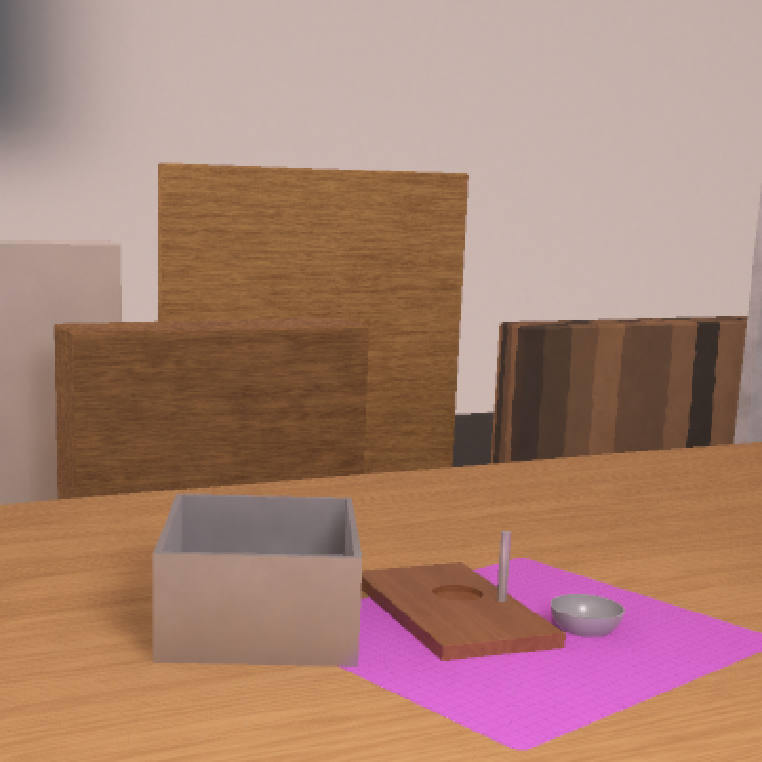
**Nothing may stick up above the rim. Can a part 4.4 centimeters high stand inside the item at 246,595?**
yep

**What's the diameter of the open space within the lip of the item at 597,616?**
6.6 centimeters

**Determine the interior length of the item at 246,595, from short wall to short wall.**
18.5 centimeters

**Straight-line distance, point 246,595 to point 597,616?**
35.5 centimeters

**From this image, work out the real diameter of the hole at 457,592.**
4.8 centimeters

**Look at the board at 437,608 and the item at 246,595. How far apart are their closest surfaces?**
1.2 centimeters

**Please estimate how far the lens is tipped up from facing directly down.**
81°

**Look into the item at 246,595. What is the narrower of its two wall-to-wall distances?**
16.0 centimeters

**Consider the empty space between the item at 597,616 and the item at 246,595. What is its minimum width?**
18.3 centimeters

